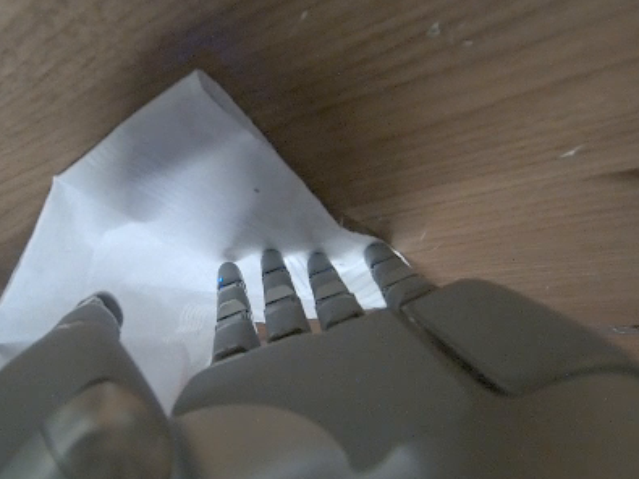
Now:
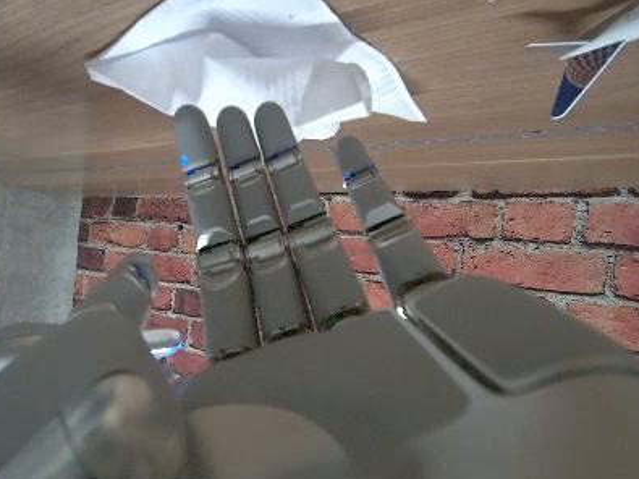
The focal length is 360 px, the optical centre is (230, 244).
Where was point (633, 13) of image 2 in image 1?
out of view
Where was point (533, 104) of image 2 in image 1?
[631, 293]
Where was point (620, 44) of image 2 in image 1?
out of view
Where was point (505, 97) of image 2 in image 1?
[589, 285]
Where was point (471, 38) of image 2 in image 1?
[535, 207]
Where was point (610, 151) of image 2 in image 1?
out of view
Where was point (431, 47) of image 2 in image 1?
[472, 220]
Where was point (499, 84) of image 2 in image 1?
[579, 268]
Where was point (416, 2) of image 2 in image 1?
[445, 159]
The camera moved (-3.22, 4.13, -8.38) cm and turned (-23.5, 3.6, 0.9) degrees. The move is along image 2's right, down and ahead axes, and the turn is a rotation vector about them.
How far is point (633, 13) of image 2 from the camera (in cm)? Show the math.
Same point in image 1: out of view, so can't triangulate
Depth ~ 17.3 cm
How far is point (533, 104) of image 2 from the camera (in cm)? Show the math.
Same point in image 1: (631, 293)
Lens distortion: small, but non-square pixels can throw off triangulation
Depth ~ 29.6 cm
